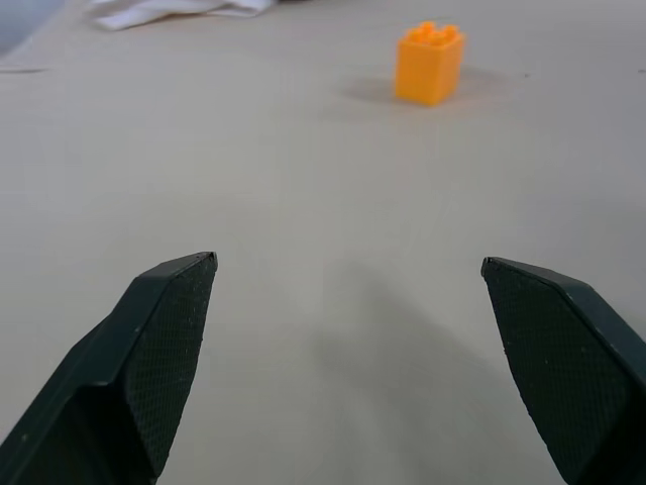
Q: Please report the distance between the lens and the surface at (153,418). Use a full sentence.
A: Looking through the camera, the surface at (153,418) is about 0.065m away.
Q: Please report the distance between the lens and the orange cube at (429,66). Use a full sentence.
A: Looking through the camera, the orange cube at (429,66) is about 0.238m away.
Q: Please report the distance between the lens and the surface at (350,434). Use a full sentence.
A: Looking through the camera, the surface at (350,434) is about 0.103m away.
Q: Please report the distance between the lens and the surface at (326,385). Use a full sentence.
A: Looking through the camera, the surface at (326,385) is about 0.114m away.
